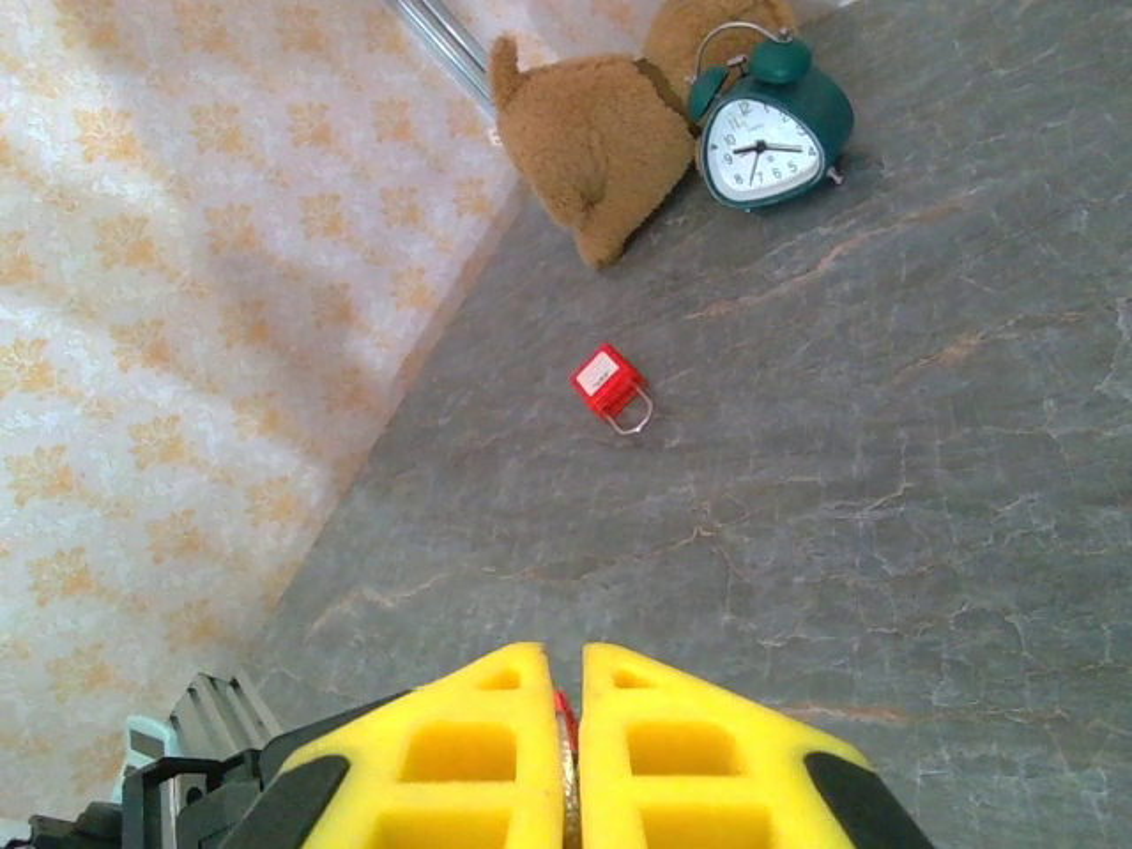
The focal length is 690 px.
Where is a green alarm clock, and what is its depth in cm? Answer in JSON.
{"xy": [775, 133], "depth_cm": 42.7}
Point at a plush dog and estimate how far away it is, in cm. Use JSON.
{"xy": [595, 131], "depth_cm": 51.2}
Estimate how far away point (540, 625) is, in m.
0.404
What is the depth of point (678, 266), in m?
0.513
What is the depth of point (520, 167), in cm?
53.2
